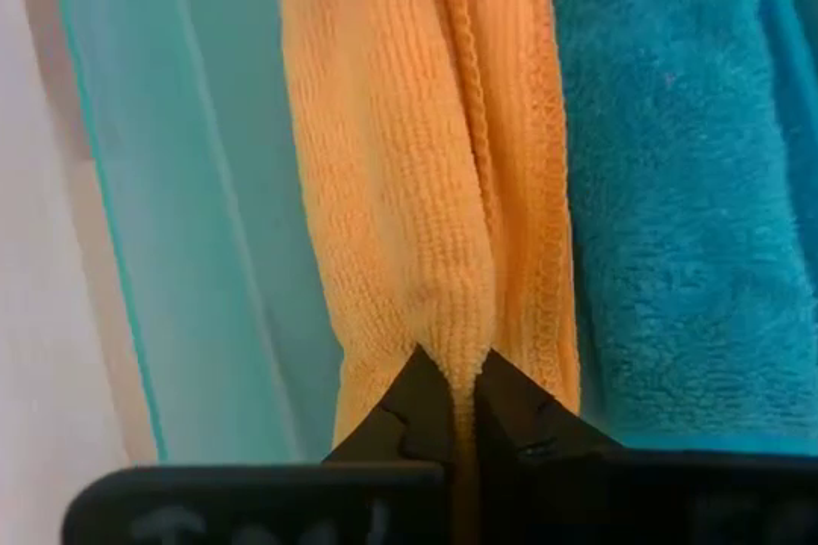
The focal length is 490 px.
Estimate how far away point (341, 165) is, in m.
0.119
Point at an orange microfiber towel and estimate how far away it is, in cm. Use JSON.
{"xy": [424, 76], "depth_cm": 10.3}
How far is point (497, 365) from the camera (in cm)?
9.0
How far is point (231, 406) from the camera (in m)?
0.154
